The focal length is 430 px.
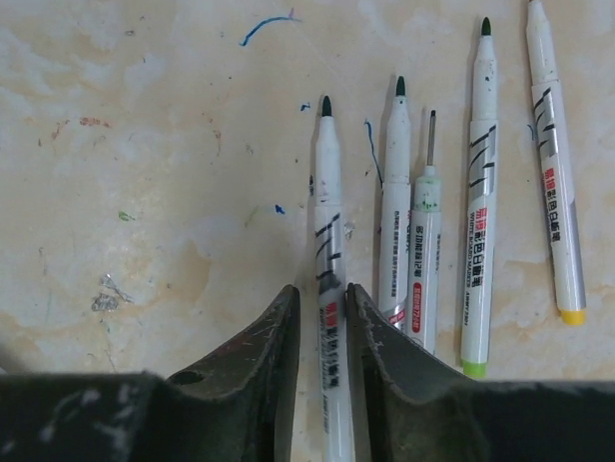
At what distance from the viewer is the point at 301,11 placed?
0.140 metres

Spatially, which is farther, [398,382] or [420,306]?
[420,306]

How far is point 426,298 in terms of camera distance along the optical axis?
0.156 meters

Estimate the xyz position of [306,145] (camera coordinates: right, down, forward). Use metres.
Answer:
(0.000, -0.029, 0.147)

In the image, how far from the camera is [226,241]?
0.483ft

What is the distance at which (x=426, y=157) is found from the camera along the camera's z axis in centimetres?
15.3

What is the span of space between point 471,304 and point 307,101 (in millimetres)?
97

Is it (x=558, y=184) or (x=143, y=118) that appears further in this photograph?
(x=558, y=184)

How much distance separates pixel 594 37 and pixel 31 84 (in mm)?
199

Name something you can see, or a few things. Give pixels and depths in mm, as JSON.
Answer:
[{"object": "bared pen", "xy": [327, 191], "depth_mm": 150}]

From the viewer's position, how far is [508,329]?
176mm

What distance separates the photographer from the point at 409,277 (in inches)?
6.10

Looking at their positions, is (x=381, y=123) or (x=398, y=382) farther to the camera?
(x=381, y=123)

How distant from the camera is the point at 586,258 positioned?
17.9cm

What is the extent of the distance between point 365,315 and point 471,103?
94 mm

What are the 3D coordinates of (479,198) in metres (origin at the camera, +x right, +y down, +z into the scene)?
(0.064, -0.012, 0.155)

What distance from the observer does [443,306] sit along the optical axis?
0.551ft

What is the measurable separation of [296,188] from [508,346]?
11.4 centimetres
